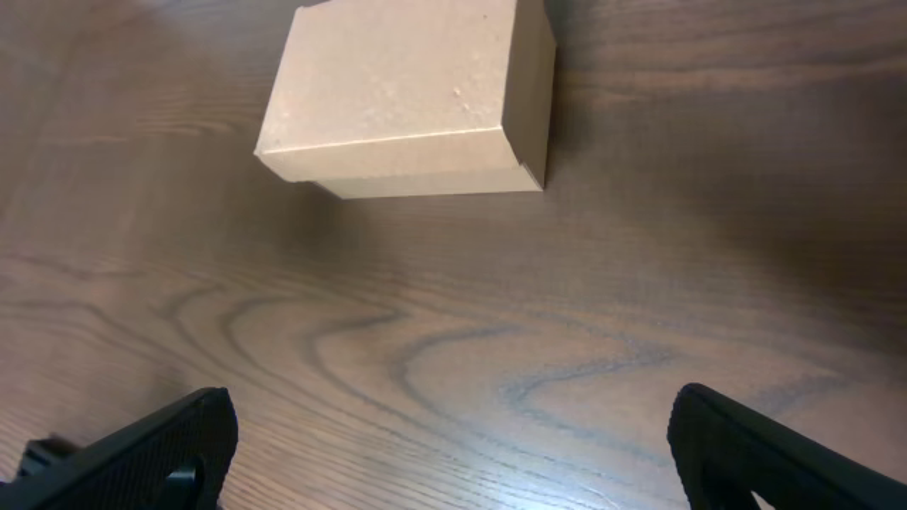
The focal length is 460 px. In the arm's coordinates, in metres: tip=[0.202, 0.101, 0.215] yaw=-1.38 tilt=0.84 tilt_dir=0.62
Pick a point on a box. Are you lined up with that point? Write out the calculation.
Box: at (407, 114)
Where the gripper would land, going straight down: (605, 410)
Gap right in the picture ≈ -0.086 m
Gap up in the picture ≈ 0.176 m
Picture right, in the arm's axes = (cos(yaw), sin(yaw)) = (cos(-1.38), sin(-1.38)) = (0.190, -0.982)
Picture up, in the arm's axes = (-sin(yaw), cos(yaw)) = (0.982, 0.190)
Move = gap right × picture right + gap up × picture up = -0.086 × (0.190, -0.982) + 0.176 × (0.982, 0.190) = (0.156, 0.118) m
Goal = tip + move = (0.202, 0.101) + (0.156, 0.118) = (0.358, 0.219) m
Distance to move = √(0.156² + 0.118²) = 0.196 m
Lined up (within 0.02 m)? 0.196 ≥ 0.02, so no
